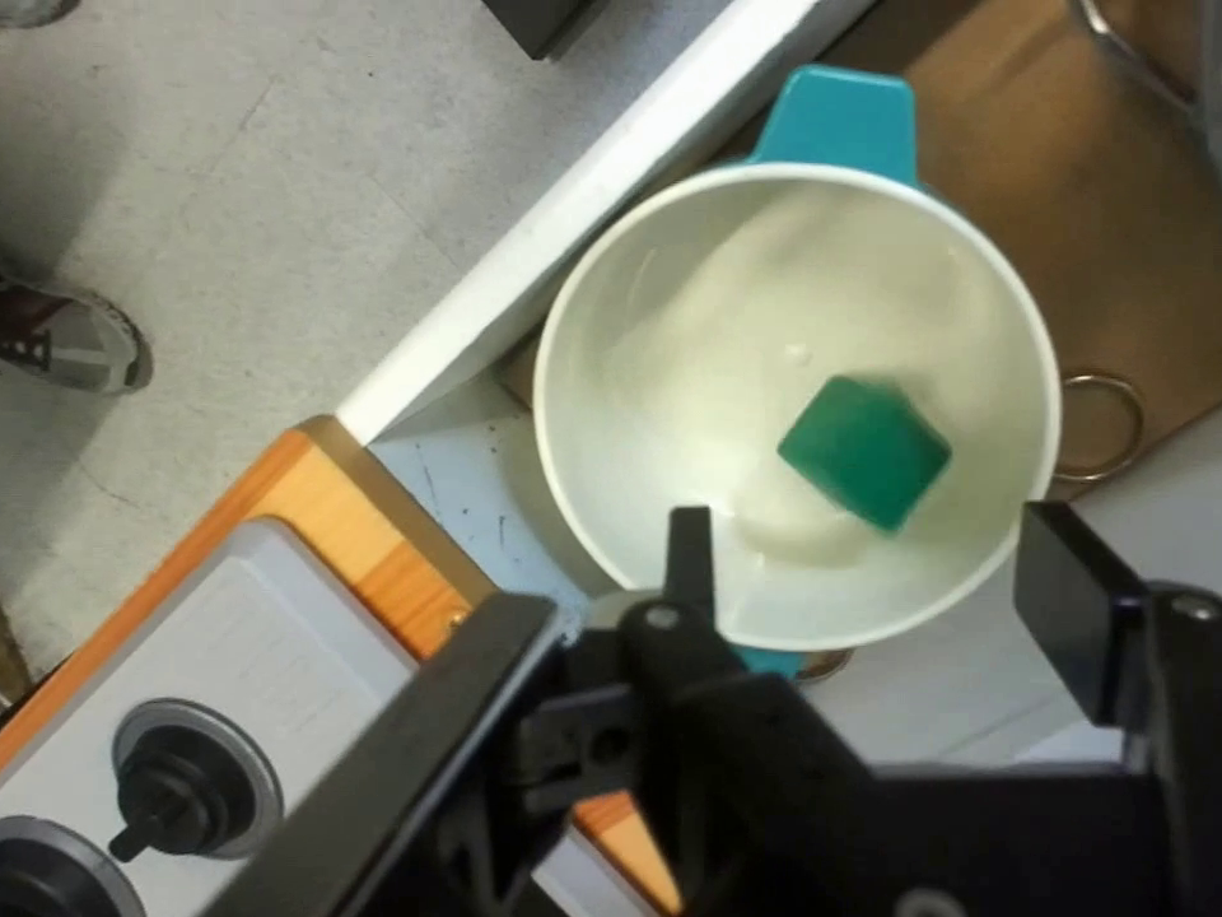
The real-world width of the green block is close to 41 mm.
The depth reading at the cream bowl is 259 mm.
